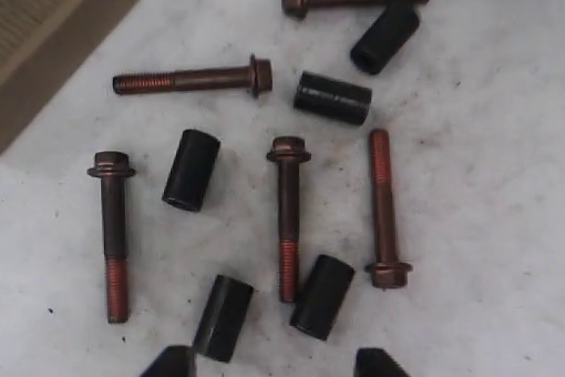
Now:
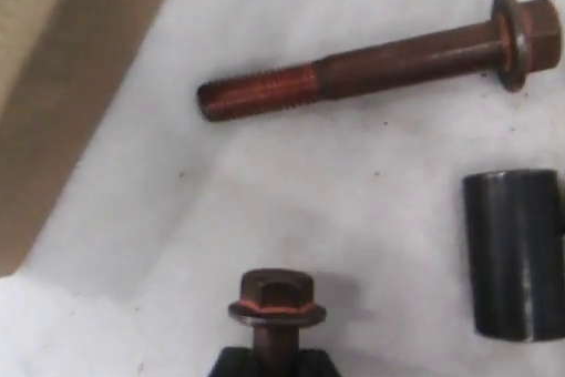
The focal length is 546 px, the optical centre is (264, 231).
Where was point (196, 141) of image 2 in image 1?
[107, 103]
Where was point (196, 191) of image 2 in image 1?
[103, 127]
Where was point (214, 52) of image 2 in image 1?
[123, 63]
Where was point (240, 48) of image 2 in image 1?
[136, 63]
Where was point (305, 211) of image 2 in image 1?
[157, 143]
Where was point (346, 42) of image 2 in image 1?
[187, 68]
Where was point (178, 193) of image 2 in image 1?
[94, 127]
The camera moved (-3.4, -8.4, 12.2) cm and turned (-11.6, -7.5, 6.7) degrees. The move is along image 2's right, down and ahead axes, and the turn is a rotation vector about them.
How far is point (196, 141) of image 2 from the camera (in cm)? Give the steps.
Match in image 1: (107, 103)
Lens distortion: small
Without the rotation = (107, 103) rotated by (11.6, 7.5, -6.7) degrees = (153, 2)
Disparity in y = 2 - 141 = -139 px
Pixels from centre = 2 - 231 = -229 px
Depth = (focal length · move down - pixels from centre · move ahead) / disparity = (546 · (-8.4) - (-229) · 12.2) / (-139) = (-4586.4 - (-2793.8)) / (-139) = -1792.6 / (-139) = 12.9 cm
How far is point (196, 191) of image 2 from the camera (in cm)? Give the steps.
Match in image 1: (103, 127)
Lens distortion: small
Without the rotation = (103, 127) rotated by (11.6, 7.5, -6.7) degrees = (154, 28)
Disparity in y = 28 - 191 = -163 px
Pixels from centre = 28 - 231 = -203 px
Depth = (focal length · move down - pixels from centre · move ahead) / disparity = (546 · (-8.4) - (-203) · 12.2) / (-163) = (-4586.4 - (-2476.6)) / (-163) = -2109.8 / (-163) = 12.9 cm
